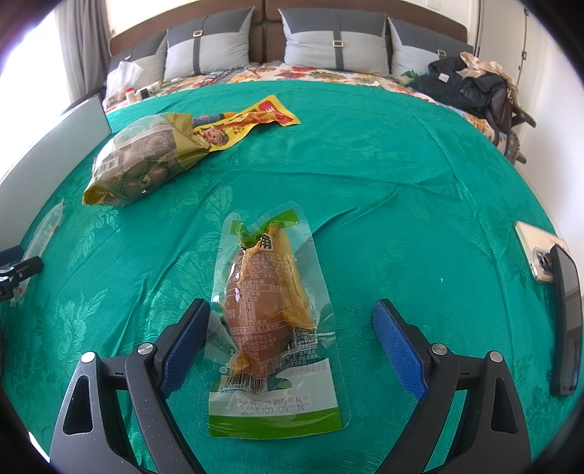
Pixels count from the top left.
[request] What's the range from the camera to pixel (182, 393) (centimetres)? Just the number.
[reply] 8.7
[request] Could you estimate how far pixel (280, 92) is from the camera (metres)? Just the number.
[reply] 0.352
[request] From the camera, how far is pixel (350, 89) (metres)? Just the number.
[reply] 0.378
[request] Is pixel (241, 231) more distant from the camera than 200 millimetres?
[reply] no
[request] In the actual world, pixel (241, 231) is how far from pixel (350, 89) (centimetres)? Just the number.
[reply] 43.0
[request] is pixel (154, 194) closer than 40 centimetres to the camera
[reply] yes
